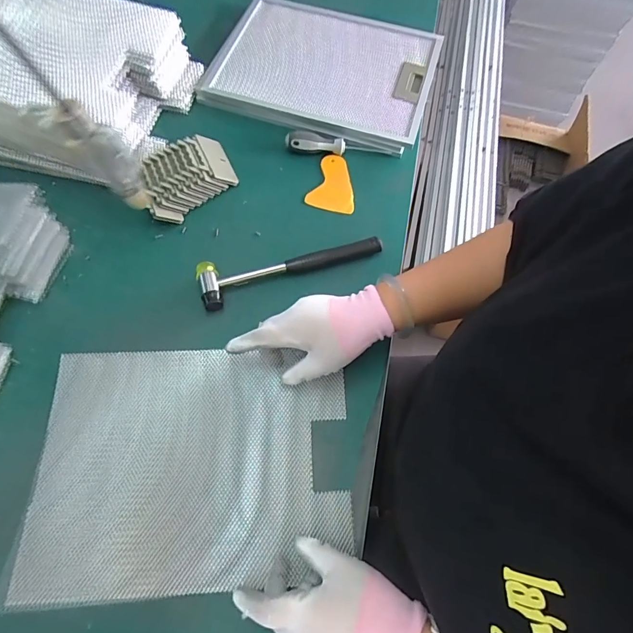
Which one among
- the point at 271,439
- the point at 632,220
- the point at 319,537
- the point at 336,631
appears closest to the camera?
the point at 632,220

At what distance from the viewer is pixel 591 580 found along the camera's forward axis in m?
0.185

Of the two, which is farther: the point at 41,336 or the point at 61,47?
the point at 61,47

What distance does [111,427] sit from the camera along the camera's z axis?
43.6 centimetres

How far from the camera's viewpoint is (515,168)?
1.062m

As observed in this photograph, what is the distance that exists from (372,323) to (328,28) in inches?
23.69

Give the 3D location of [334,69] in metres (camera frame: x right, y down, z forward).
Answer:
(0.037, -0.503, 0.799)

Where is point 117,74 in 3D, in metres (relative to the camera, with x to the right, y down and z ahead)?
(-0.282, -0.343, 0.567)

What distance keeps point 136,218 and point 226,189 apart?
129 mm

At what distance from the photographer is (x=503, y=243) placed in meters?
0.407

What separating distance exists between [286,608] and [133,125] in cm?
61.2

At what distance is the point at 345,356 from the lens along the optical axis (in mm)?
411

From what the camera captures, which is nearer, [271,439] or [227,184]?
[271,439]

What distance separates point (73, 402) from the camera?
1.444 feet

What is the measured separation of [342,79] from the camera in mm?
823

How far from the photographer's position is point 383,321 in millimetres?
406

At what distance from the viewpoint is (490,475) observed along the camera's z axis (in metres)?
0.249

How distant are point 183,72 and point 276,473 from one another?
1.966 feet

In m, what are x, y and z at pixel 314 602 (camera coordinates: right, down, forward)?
(-0.002, 0.238, 0.313)

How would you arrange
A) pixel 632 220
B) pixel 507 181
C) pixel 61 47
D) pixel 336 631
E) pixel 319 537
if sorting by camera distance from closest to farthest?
pixel 632 220, pixel 336 631, pixel 319 537, pixel 61 47, pixel 507 181

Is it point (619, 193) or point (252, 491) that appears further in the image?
point (252, 491)

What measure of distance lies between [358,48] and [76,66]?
473mm

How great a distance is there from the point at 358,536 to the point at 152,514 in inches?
8.42
